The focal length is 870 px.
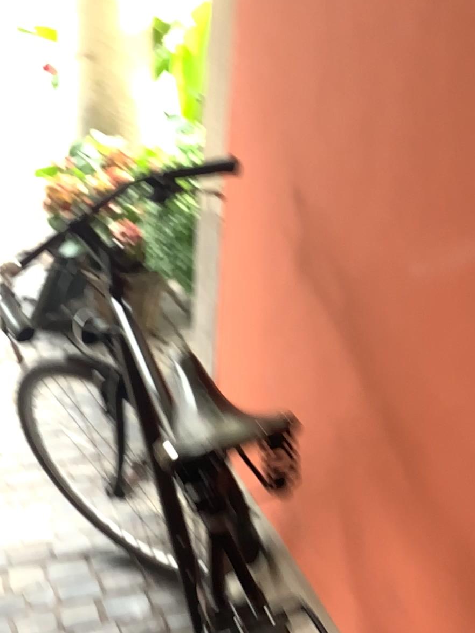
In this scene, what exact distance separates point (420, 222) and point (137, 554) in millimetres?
1382

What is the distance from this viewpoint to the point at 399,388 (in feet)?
4.36

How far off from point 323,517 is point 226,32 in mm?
1073

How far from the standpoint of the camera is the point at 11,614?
2.07 meters

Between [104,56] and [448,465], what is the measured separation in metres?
2.91

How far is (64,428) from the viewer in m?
2.61

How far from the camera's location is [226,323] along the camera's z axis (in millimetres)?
2090

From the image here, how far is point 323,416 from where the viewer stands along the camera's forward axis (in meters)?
1.60

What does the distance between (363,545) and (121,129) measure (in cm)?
263

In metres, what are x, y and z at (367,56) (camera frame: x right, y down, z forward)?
(0.20, -0.39, 1.34)

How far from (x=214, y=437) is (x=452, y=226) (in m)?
0.45

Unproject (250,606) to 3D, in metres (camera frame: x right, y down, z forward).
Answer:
(0.02, 0.37, 1.08)

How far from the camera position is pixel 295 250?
1681mm

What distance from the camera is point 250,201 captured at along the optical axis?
1.86m

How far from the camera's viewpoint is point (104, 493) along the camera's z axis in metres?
2.50

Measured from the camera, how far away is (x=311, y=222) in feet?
5.23

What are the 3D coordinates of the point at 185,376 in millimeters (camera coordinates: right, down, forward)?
(-59, 68, 992)
